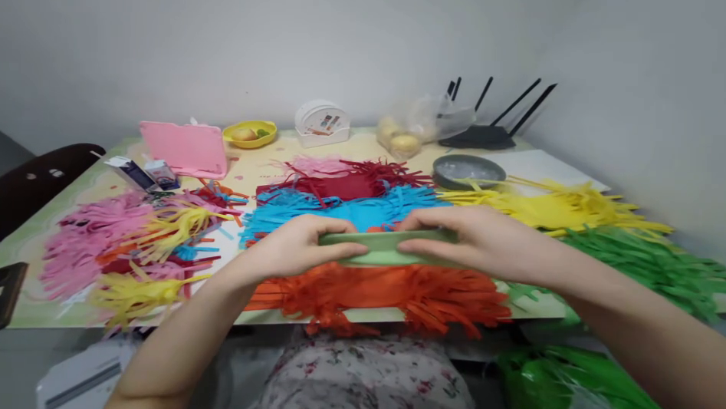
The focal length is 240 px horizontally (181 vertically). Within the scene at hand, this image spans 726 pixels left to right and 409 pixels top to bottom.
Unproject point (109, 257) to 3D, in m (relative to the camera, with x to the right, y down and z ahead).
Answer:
(-0.492, 0.142, 0.392)

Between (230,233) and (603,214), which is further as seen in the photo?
(603,214)

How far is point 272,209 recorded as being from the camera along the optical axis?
1.798ft

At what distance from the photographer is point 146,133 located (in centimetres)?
55.8

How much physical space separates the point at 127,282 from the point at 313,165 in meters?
0.556

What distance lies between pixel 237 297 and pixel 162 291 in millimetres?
263

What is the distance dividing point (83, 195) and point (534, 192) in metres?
1.195

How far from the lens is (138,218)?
1.537ft

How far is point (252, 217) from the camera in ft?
1.790

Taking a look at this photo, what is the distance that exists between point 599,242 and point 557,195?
15.3cm

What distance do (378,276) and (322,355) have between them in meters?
0.285

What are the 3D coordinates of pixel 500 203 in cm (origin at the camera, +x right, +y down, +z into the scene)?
(29.8, -0.7, 63.4)

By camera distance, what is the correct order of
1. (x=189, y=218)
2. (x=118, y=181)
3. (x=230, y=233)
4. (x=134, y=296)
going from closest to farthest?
(x=134, y=296)
(x=189, y=218)
(x=230, y=233)
(x=118, y=181)

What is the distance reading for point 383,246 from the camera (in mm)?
256

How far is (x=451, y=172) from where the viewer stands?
74.3cm

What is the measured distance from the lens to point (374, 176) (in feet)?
2.208

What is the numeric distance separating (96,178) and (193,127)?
1.359ft

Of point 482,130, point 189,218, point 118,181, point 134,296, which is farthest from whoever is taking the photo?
point 482,130

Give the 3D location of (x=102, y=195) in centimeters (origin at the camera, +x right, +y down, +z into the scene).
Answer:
(-72.9, -2.8, 54.8)

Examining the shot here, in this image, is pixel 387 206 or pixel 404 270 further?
pixel 387 206

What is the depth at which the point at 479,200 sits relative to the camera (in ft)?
2.042

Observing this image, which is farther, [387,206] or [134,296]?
[387,206]

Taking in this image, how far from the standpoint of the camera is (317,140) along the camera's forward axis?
826mm
